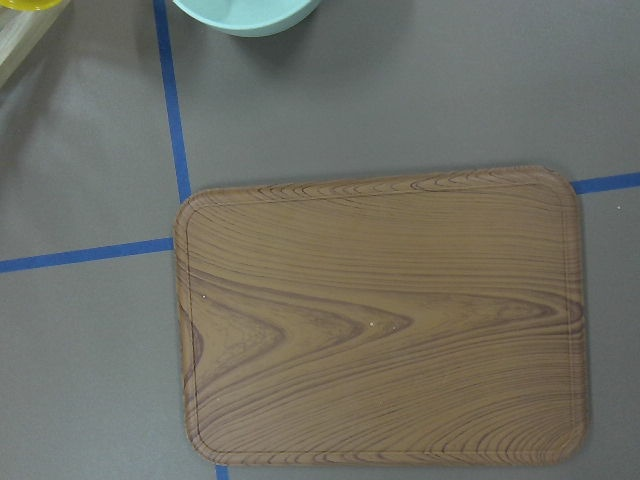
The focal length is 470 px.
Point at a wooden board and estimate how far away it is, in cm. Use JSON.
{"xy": [378, 320], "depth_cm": 34.4}
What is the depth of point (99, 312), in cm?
37.8
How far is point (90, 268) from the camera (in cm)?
37.9
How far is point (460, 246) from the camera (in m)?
0.336
